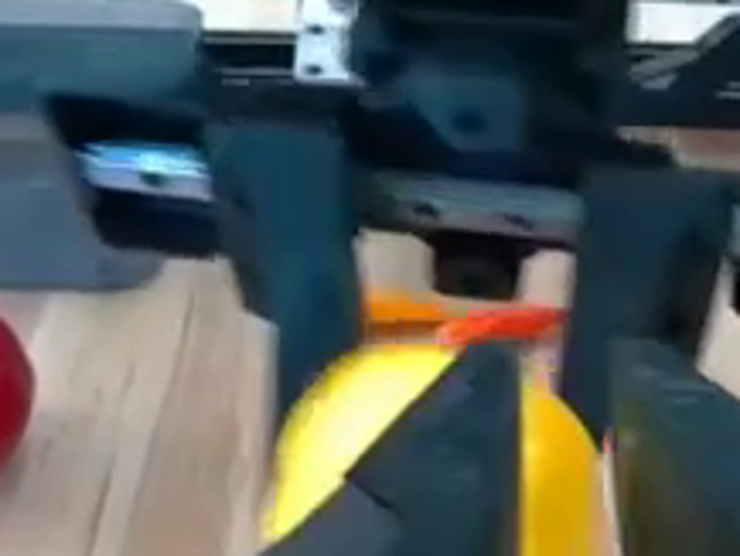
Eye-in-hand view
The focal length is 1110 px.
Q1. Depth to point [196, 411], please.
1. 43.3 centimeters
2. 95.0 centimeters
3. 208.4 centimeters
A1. 1

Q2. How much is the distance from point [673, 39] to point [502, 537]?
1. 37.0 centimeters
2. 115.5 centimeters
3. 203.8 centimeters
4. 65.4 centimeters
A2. 4

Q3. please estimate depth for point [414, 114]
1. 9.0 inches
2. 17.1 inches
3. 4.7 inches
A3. 1

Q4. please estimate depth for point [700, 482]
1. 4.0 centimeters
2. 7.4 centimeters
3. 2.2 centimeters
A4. 2

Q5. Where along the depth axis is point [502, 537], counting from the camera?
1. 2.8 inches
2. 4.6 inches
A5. 1

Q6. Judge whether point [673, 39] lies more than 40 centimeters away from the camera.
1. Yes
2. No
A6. 1

